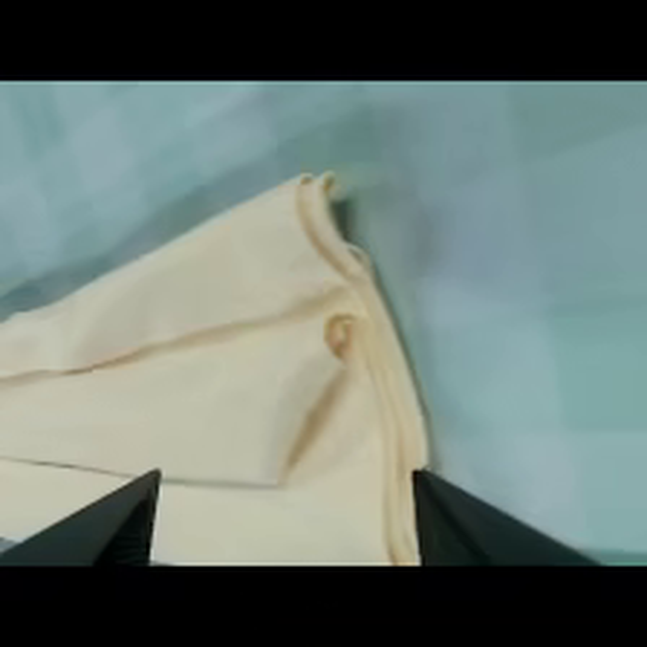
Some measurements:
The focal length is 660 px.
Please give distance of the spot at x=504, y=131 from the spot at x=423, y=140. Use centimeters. 2.5 centimeters
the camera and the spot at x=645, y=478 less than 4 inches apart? no
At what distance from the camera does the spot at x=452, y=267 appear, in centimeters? 20.4 centimeters
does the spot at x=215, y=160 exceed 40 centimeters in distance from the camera no
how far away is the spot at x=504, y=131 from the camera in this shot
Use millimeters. 179 millimeters
